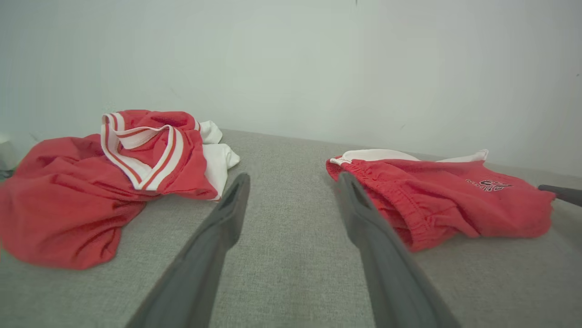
Operator: Which is closer: the surface at column 537, row 234, the surface at column 427, row 57?
Robot: The surface at column 537, row 234.
Operator: Along the viewing direction, how far away is the surface at column 407, row 39?
Robot: Roughly 46.6 cm.
Operator: Give me the range from the camera to the surface at column 117, row 125.
Robot: Roughly 25.2 cm.
Operator: Work out how far the surface at column 228, row 216 is from the camera's viewpoint.
Robot: Roughly 8.2 cm.
Operator: How much distance separates the camera from the surface at column 318, row 58?
Robot: Roughly 49.4 cm.
Operator: Where along the depth axis is the surface at column 466, row 295, counting from the camera?
Robot: Roughly 18.5 cm.
Operator: Please give distance of the surface at column 537, row 234 from the surface at column 407, row 39.
Robot: Roughly 42.7 cm.
